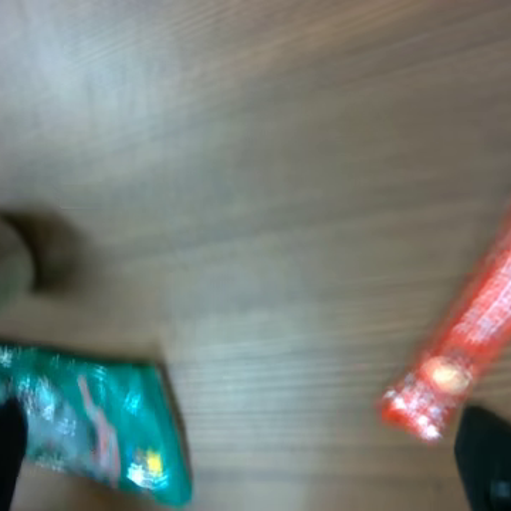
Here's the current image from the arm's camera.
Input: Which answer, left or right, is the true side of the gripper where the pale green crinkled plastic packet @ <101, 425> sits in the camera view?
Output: left
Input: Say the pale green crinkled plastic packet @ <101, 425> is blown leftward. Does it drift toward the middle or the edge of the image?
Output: the edge
